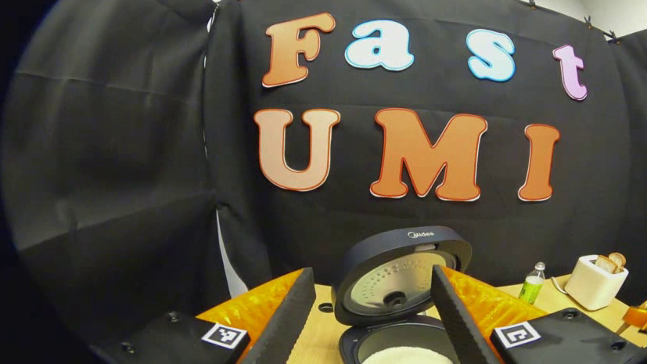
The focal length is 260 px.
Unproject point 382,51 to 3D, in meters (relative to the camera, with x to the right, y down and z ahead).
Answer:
(0.183, -0.504, 0.723)

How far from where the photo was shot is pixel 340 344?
36.0 centimetres

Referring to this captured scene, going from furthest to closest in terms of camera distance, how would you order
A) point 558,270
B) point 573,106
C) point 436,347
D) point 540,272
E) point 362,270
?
1. point 558,270
2. point 573,106
3. point 540,272
4. point 436,347
5. point 362,270

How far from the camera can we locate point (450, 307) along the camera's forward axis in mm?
99

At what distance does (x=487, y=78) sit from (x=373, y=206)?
638 millimetres

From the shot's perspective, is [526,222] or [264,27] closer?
[526,222]

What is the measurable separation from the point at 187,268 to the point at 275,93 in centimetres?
81.1

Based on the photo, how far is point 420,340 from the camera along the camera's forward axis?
1.211ft

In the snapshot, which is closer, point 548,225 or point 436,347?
point 436,347

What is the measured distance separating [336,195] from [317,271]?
37.8 cm

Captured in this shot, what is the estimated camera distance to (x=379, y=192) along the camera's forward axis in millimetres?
792

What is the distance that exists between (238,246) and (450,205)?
89.0cm

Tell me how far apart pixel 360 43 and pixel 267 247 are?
1005 millimetres

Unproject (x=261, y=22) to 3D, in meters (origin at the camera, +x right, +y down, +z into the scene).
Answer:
(-0.295, -0.733, 0.818)

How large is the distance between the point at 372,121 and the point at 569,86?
2.725 feet

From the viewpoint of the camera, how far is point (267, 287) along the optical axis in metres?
0.127

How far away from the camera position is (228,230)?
1.025 m

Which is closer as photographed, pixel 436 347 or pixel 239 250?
pixel 436 347

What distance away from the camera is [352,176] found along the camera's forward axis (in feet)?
2.676

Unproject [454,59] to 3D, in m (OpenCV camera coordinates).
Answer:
(0.427, -0.471, 0.657)

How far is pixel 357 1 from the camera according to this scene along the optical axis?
0.711m

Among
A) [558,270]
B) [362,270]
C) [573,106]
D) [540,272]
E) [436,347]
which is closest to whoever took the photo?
[362,270]

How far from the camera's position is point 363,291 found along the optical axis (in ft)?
1.186
